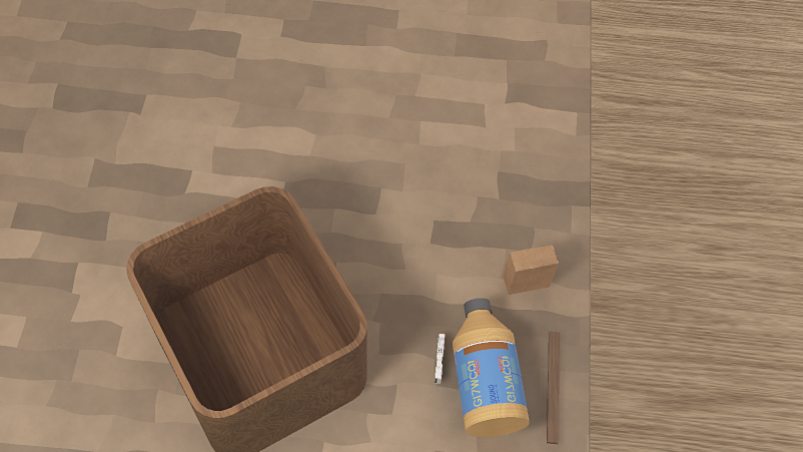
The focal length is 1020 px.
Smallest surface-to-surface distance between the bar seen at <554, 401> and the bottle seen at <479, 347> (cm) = 3.1
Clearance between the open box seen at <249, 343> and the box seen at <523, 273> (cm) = 19.0
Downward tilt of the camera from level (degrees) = 62
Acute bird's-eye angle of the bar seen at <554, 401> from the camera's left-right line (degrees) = 85
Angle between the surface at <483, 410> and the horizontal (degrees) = 30
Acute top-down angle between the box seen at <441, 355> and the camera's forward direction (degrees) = 2
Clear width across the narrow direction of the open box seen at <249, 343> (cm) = 17.5
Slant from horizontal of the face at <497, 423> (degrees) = 90
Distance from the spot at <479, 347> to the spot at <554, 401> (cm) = 11.4
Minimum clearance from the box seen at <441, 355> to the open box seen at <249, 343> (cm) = 7.6
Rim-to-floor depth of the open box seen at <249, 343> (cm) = 14.6
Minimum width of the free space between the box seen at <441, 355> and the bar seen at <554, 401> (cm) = 11.9
